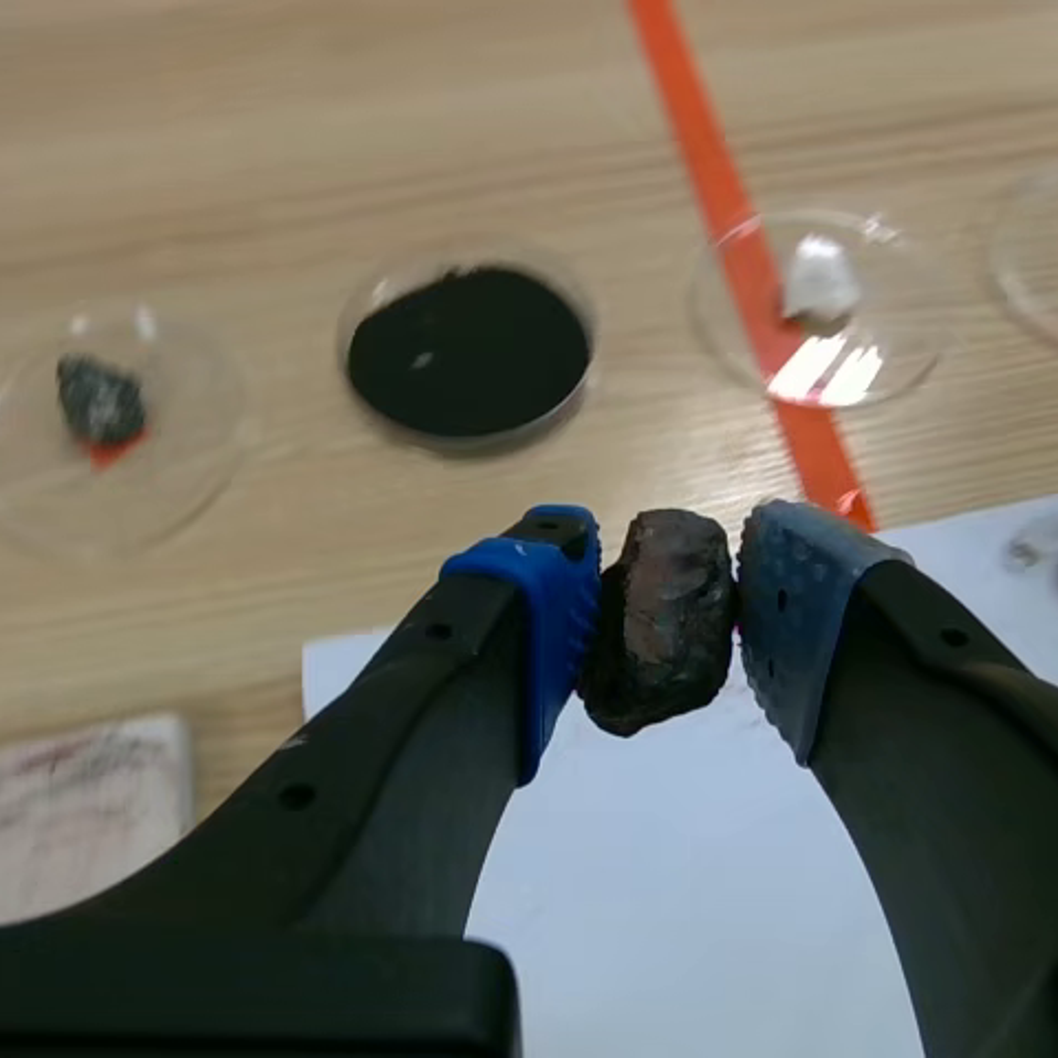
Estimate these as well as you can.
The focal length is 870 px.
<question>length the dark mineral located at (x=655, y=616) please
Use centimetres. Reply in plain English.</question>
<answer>Based on the photo, the length of the dark mineral located at (x=655, y=616) is estimated at 3.6 cm.</answer>
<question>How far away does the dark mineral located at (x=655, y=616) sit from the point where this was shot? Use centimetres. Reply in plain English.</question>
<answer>The camera sees the dark mineral located at (x=655, y=616) at a depth of 13.5 cm.</answer>
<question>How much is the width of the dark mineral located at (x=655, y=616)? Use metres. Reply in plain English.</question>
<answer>From the image, the width of the dark mineral located at (x=655, y=616) is estimated at 0.021 m.</answer>
